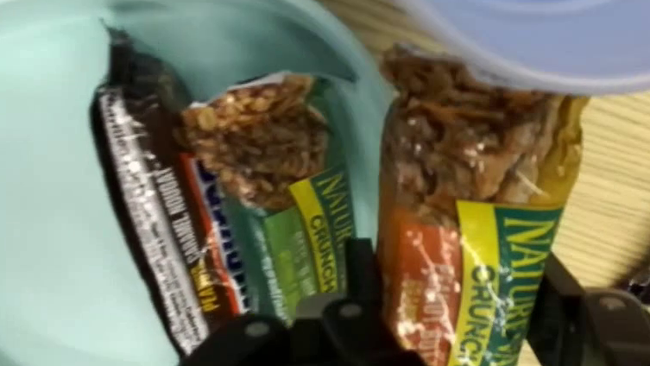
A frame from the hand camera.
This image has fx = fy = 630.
In camera coordinates, the green bar at (280, 198) has a depth of 19.7 centimeters.
The distance from the camera to the crunchy bar at (468, 221) is 13.0 centimeters.
From the viewpoint of this photo, the dark bar at (160, 217) is 19.6 centimeters away.
With the spot at (417, 304) set to zero depth, the spot at (205, 49) sits at 6.7 centimeters.
The front-to-back separation from the spot at (350, 364) back to the spot at (3, 239) is 13.0 centimeters.
For the spot at (348, 155) versus the spot at (646, 199), the deeper object is the spot at (646, 199).
Judging by eye, the spot at (294, 123) is 19.9 centimeters from the camera.
